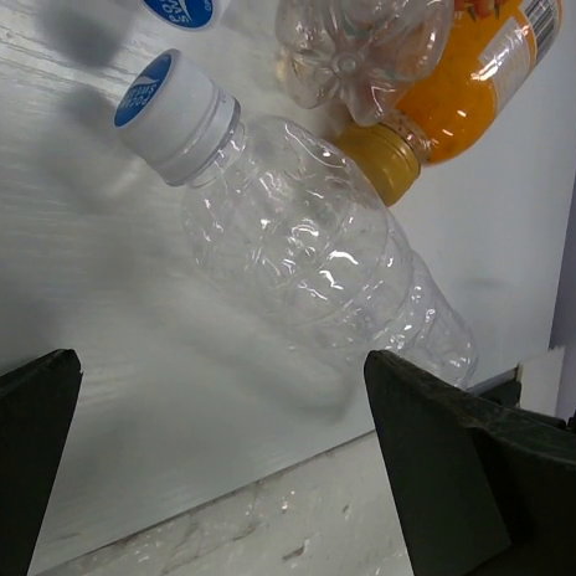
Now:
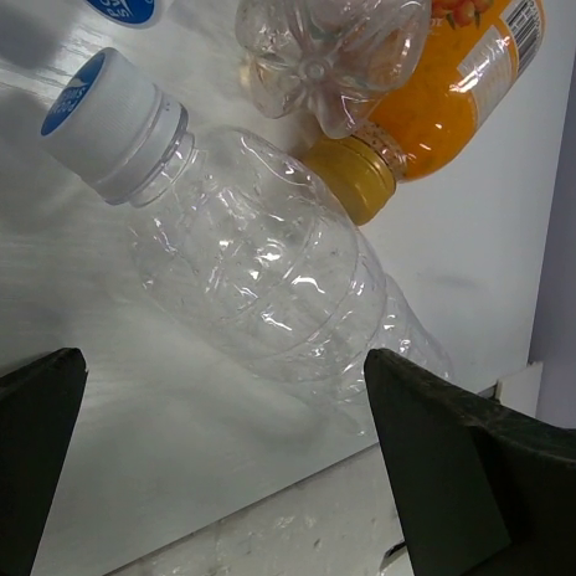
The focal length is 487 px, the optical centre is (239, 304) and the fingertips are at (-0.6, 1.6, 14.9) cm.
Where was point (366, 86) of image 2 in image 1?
[394, 77]
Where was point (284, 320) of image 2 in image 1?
[321, 290]
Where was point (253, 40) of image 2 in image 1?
[291, 37]
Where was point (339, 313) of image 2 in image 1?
[371, 282]
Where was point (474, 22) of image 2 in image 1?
[494, 14]
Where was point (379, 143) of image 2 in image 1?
[404, 129]
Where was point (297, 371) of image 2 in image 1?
[332, 338]
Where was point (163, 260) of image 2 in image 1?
[212, 236]
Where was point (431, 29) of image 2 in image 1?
[453, 22]
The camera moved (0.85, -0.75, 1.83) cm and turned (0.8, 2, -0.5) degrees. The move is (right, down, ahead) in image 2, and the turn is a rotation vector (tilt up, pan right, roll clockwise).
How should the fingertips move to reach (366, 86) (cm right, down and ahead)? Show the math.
Match in image 1: (394, 77)
Lens distortion: small, but the point shifts too little to triangulate reliably
Estimated depth: about 15.0 cm
Right of the camera = (x - centre x) * depth / focal length = (366 - 239) * 15.0 / 487 = 3.9 cm
Down from the camera = (y - centre y) * depth / focal length = (86 - 304) * 15.0 / 487 = -6.7 cm
From the fingertips = (right, down, depth) - fingertips = (3.9, -6.7, 15.0) - (-0.6, 1.6, 14.9) = (4.5, -8.3, 0.1) cm
Would closing now pinch that exact spot? no
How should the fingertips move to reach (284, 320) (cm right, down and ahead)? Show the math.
Match in image 1: (321, 290)
Lens distortion: small
Without the rotation = (321, 290) rotated by (-0.8, -2, 0.5) degrees = (304, 297)
Shift in y = 297 - 320 = -23 px
Pixels from centre = 297 - 304 = -7 px
Depth = (focal length * move down - pixels from centre * move ahead) / shift = (487 * (-0.75) - (-7) * 1.83) / (-23) = (-365.25 - (-12.81)) / (-23) = -352.44 / (-23) = 15.3 cm
Right of the camera = (x - centre x) * depth / focal length = (284 - 239) * 15.3 / 487 = 1.4 cm
Down from the camera = (y - centre y) * depth / focal length = (320 - 304) * 15.3 / 487 = 0.5 cm
From the fingertips = (right, down, depth) - fingertips = (1.4, 0.5, 15.3) - (-0.6, 1.6, 14.9) = (2.0, -1.1, 0.4) cm
Would closing now pinch that exact spot? maybe
